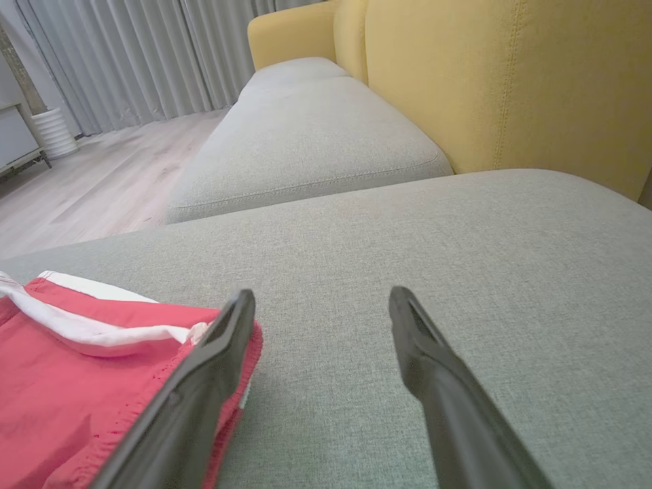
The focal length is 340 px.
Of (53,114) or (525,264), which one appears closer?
(525,264)

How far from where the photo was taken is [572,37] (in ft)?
1.49

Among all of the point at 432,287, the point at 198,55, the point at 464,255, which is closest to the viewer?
the point at 432,287

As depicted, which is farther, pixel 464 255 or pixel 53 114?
pixel 53 114

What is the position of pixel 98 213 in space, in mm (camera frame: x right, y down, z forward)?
(-1108, -152, 1602)

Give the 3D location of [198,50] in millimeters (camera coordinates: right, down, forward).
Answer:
(-1232, -1873, 3313)

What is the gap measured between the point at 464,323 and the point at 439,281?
0.04 m

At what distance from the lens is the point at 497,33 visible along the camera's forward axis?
489 millimetres

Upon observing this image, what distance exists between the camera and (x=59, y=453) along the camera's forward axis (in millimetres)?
162

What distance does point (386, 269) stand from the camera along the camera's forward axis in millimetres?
283

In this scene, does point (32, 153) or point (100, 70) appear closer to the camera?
point (32, 153)

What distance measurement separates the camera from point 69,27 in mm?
3120

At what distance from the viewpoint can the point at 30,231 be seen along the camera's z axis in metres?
1.57

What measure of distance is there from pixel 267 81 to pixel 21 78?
2446 mm

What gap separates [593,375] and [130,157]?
9.397ft

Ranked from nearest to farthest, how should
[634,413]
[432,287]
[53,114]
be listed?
[634,413], [432,287], [53,114]

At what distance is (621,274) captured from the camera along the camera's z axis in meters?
0.25

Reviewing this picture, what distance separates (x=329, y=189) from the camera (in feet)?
2.00

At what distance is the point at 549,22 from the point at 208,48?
3571 mm

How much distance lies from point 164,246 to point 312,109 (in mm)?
675

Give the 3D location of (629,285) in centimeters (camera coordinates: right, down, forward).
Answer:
(22.1, 3.0, 24.1)

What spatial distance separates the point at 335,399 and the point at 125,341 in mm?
143

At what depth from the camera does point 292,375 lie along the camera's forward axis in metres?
0.21
